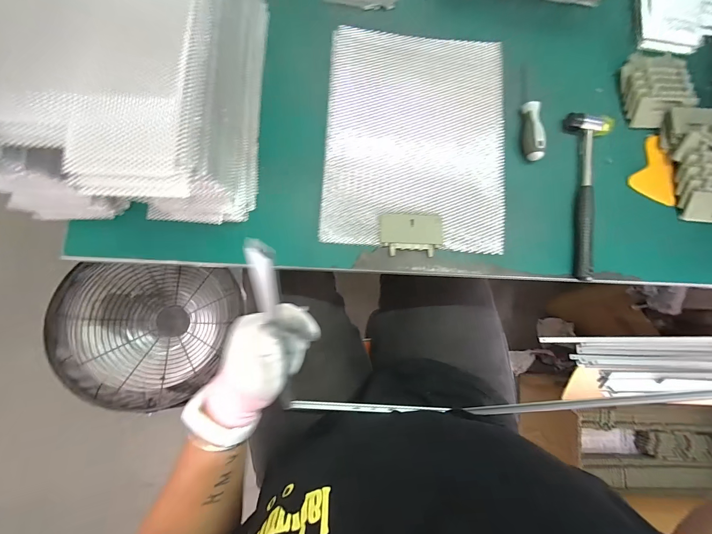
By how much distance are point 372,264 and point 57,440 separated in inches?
74.66

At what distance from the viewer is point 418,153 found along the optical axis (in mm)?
441

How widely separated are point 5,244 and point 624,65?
5.902 ft

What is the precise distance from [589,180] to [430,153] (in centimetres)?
22.6

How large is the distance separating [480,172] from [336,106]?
0.223 meters

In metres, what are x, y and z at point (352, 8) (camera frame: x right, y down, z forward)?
(-0.005, -0.392, 0.473)

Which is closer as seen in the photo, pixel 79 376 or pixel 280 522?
pixel 280 522

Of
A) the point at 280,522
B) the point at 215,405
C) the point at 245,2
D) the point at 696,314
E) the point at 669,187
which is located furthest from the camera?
the point at 696,314

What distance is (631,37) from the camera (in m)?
0.490

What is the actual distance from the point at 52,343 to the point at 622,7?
1.235m

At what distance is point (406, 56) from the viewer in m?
0.466

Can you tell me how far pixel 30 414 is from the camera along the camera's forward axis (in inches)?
53.67

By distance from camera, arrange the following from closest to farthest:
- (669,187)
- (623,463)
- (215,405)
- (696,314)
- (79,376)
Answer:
(215,405) < (669,187) < (79,376) < (623,463) < (696,314)

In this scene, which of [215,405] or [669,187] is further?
[669,187]

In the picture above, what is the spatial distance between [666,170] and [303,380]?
2.030 feet

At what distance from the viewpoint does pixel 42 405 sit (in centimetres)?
138.2

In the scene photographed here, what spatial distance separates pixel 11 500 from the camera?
1.330 m

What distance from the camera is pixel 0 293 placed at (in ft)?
3.829

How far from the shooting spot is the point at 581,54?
1.632 ft

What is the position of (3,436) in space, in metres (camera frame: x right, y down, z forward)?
(-1.464, 0.705, 1.297)

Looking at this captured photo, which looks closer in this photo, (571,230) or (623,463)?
(571,230)

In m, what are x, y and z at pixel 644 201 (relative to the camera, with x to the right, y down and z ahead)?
(0.424, -0.096, 0.459)

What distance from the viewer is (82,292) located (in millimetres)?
695
